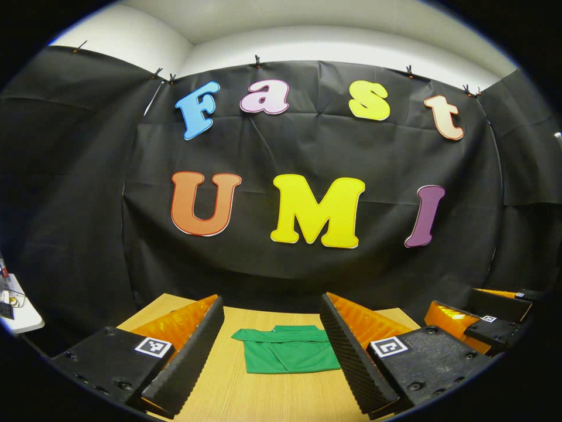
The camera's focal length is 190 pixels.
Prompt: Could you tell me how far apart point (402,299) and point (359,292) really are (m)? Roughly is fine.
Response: 0.28 m

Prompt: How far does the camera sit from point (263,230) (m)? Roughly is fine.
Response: 0.62 m

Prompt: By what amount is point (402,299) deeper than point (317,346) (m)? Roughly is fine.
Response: 0.23 m

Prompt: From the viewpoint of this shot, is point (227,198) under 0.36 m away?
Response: No

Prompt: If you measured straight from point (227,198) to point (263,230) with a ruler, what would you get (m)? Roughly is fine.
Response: 0.17 m

